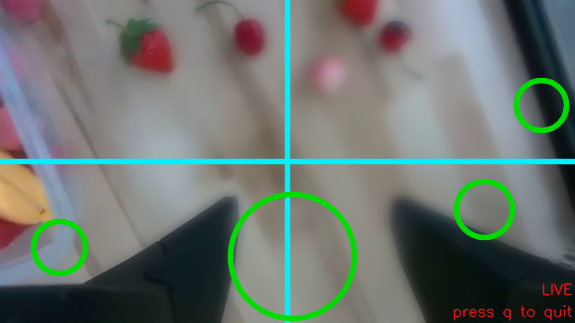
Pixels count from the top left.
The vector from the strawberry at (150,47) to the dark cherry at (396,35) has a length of 0.180 m.
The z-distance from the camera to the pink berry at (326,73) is 0.252 m.
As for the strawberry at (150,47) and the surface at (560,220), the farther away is the surface at (560,220).
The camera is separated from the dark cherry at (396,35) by 0.261 m.
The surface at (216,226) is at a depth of 0.082 m.
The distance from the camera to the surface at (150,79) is 0.256 m.
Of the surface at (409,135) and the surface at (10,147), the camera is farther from the surface at (409,135).
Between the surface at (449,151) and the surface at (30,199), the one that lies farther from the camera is the surface at (449,151).
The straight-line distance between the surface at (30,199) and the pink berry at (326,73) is 0.217 m.
